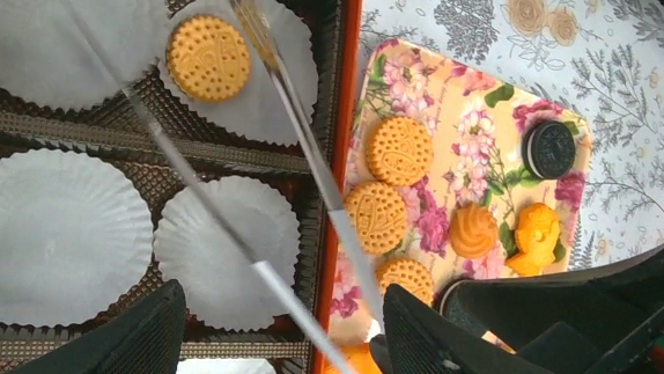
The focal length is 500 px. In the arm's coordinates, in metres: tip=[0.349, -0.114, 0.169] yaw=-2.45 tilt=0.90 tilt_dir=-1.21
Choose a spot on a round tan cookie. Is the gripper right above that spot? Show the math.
Round tan cookie: pixel (206, 49)
Where the gripper would land: (190, 250)
Offset right in the image ≈ 0.008 m
Offset up in the image ≈ 0.114 m
Image right, in the arm's axes = (cos(yaw), sin(yaw)) = (cos(-2.45), sin(-2.45)) = (-0.770, -0.638)
Image up, in the arm's axes = (-sin(yaw), cos(yaw)) = (0.638, -0.770)
Move = offset right × image right + offset up × image up = 0.008 × (-0.770, -0.638) + 0.114 × (0.638, -0.770) = (0.067, -0.093) m
New position = tip + move = (0.349, -0.114) + (0.067, -0.093) = (0.416, -0.207) m
Length of the move = √(0.067² + (-0.093)²) = 0.115 m
Lined up (within 0.02 m)? 0.115 ≥ 0.02, so no
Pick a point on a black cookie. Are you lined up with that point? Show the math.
Black cookie: pixel (547, 141)
Where the gripper would land: (190, 250)
Offset right in the image ≈ 0.275 m
Offset up in the image ≈ 0.077 m
Image right, in the arm's axes = (cos(yaw), sin(yaw)) = (cos(-2.45), sin(-2.45)) = (-0.770, -0.638)
Image up, in the arm's axes = (-sin(yaw), cos(yaw)) = (0.638, -0.770)
Move = offset right × image right + offset up × image up = 0.275 × (-0.770, -0.638) + 0.077 × (0.638, -0.770) = (-0.163, -0.235) m
New position = tip + move = (0.349, -0.114) + (-0.163, -0.235) = (0.186, -0.349) m
Length of the move = √((-0.163)² + (-0.235)²) = 0.286 m
Lined up (within 0.02 m)? 0.286 ≥ 0.02, so no
